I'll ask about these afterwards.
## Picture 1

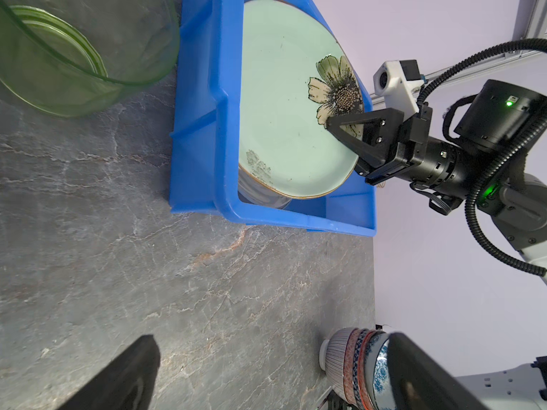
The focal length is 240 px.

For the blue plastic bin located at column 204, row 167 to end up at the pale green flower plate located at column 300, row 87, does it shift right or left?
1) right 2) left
1) right
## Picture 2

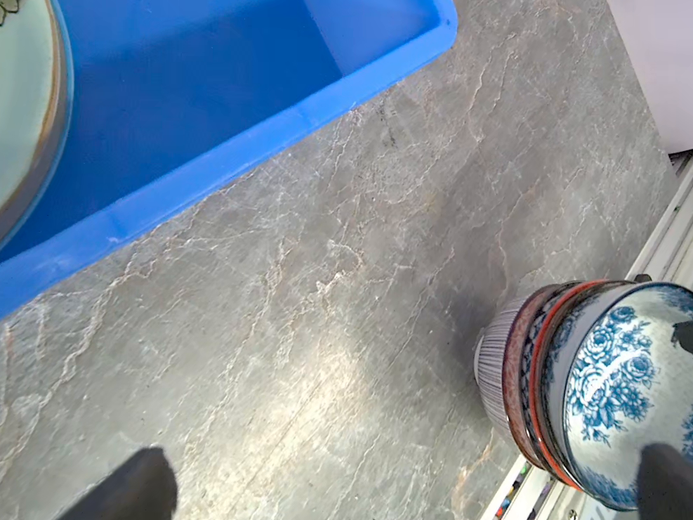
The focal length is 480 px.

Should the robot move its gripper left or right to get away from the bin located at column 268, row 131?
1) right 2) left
1) right
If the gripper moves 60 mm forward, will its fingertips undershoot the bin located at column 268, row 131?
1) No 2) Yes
2) Yes
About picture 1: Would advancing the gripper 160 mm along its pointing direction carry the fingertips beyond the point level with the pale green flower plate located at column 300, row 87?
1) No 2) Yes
1) No
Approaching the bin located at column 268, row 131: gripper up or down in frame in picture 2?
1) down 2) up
2) up
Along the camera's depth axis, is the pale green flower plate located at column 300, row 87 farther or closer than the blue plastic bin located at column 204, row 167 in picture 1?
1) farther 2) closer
1) farther
